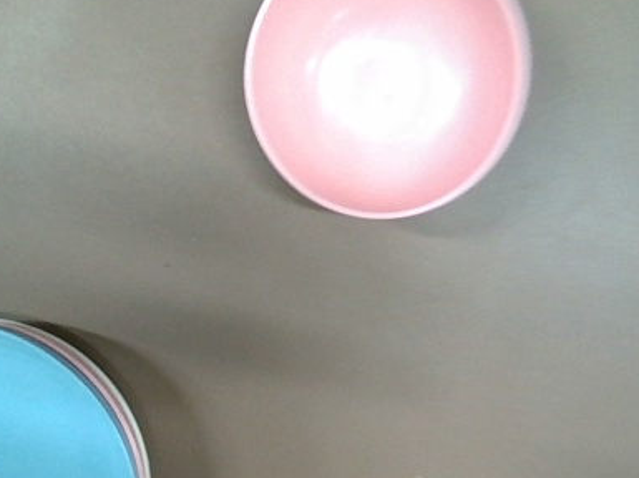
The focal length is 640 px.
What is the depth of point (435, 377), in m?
0.396
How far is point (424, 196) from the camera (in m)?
0.340
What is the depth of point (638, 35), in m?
0.345
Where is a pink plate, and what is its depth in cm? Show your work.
Position in the image: (385, 60)
Edges: (244, 76), (528, 76)
Apparent span = 528 - 244 = 284 px
True span: about 14.4 cm
Depth = focal length * true span / apparent span = 640 * 14.4 / 284 = 32.5 cm
